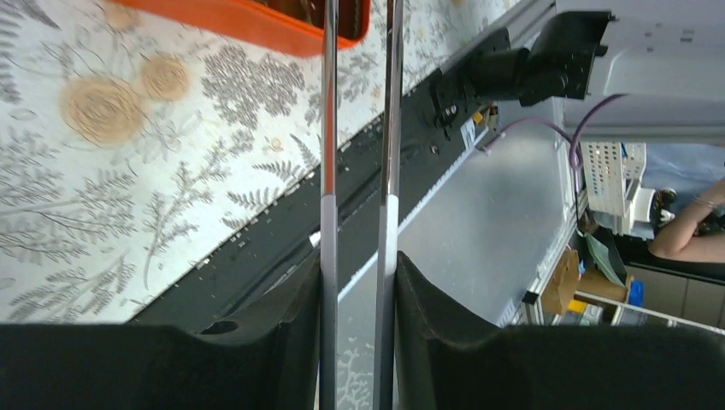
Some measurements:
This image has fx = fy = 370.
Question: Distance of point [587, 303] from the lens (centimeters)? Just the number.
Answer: 415.0

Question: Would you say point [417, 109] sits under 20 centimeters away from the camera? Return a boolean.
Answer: false

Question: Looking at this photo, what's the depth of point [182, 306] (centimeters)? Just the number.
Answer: 26.2

